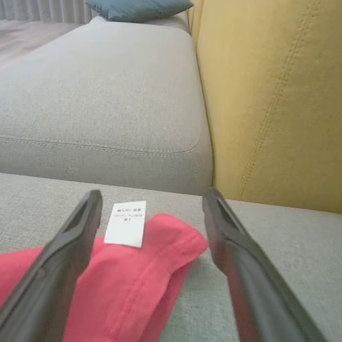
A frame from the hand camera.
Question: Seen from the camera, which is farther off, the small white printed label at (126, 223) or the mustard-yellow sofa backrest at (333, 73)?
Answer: The mustard-yellow sofa backrest

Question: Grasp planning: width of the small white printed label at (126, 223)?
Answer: 2.5 cm

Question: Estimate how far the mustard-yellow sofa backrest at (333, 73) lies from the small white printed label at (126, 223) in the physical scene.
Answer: 27.1 cm

